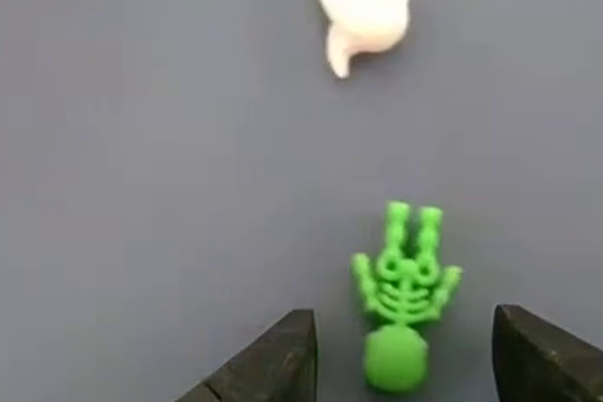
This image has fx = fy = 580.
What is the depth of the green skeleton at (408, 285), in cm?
10.5
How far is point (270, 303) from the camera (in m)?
0.115
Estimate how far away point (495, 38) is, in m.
0.127
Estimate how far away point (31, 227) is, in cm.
11.8
